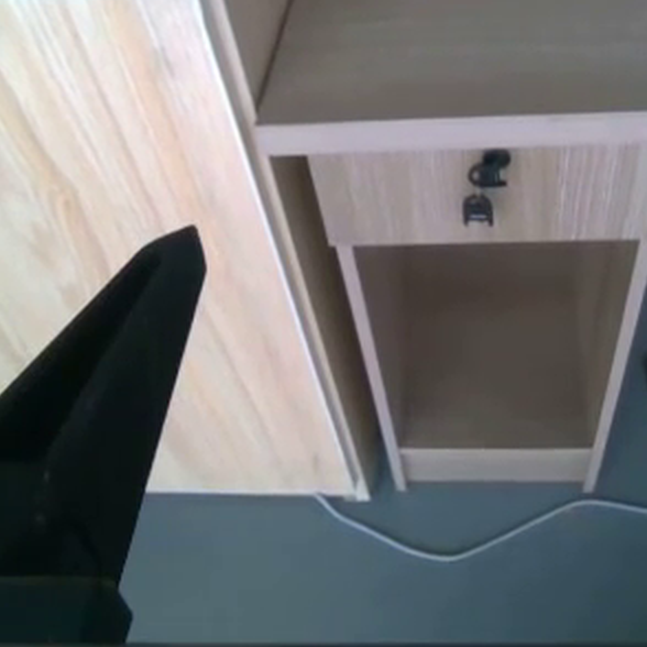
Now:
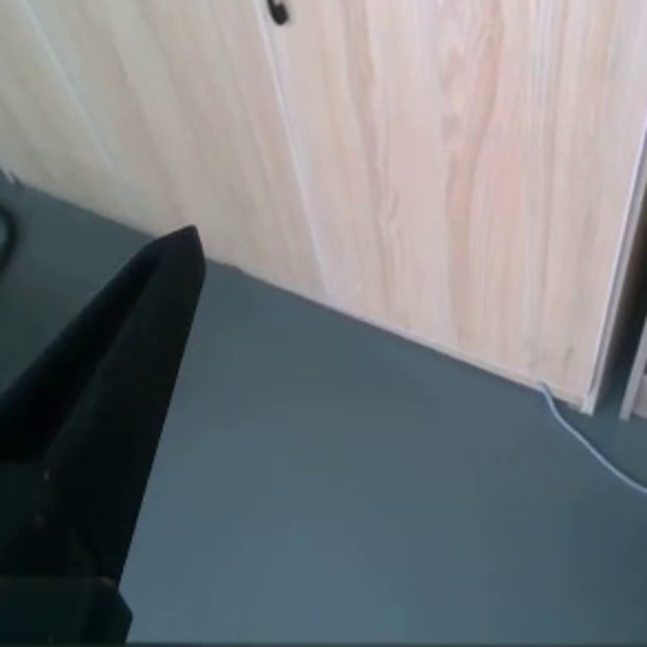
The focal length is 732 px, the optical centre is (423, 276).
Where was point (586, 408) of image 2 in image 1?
[361, 496]
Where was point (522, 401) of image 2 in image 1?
[296, 512]
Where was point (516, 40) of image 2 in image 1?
[94, 198]
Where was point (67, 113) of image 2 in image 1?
out of view
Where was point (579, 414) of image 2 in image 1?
[357, 503]
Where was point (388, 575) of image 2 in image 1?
out of view
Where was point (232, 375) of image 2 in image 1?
out of view
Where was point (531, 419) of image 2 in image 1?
[310, 528]
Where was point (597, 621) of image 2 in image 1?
out of view
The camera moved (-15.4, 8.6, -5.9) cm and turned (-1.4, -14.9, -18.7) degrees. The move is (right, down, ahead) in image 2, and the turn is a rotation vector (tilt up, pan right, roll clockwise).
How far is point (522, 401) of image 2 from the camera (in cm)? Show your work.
Same point in image 1: (296, 512)
Lens distortion: small
With the camera's turn undone = (296, 512) rotated by (1.4, 14.9, 18.7) degrees = (421, 466)
Shift in x = 421 - 522 = -101 px
Pixels from centre = 421 - 423 = -2 px
Depth = (focal length * move right - pixels from centre * move ahead) / shift = (732 * (-15.4) - (-2) * (-5.9)) / (-101) = (-11272.8 - 11.8) / (-101) = -11284.6 / (-101) = 111.7 cm
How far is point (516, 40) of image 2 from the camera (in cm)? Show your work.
Same point in image 1: (94, 198)
Lens distortion: small
With the camera's turn undone = (94, 198) rotated by (1.4, 14.9, 18.7) degrees = (340, 121)
Shift in x = 340 - 516 = -176 px
Pixels from centre = 340 - 423 = -83 px
Depth = (focal length * move right - pixels from centre * move ahead) / shift = (732 * (-15.4) - (-83) * (-5.9)) / (-176) = (-11272.8 - 489.7) / (-176) = -11762.5 / (-176) = 66.8 cm
